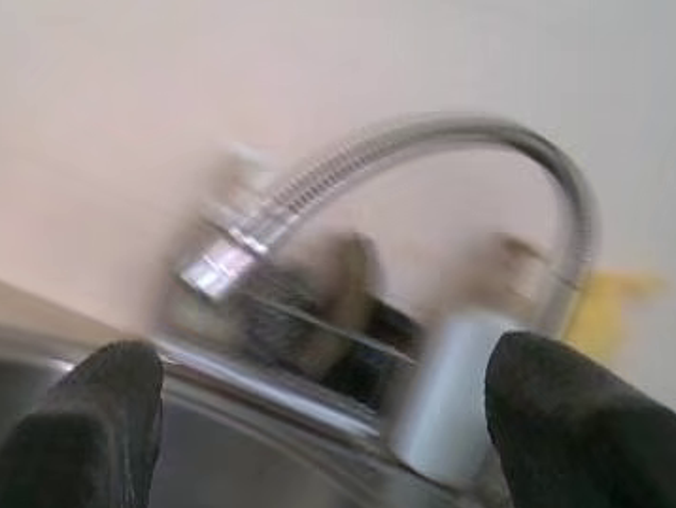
What's the range from the camera to the spot at pixel (x=495, y=325)? Give it in meters. Format: JSON
=> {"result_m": 0.551}
Which is farther away in this picture, the spot at pixel (x=261, y=456) or the spot at pixel (x=99, y=486)? Format: JSON
=> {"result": "spot at pixel (x=261, y=456)"}
camera to the spot at pixel (x=280, y=497) longer than camera to the spot at pixel (x=150, y=286)? Format: JSON
=> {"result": false}
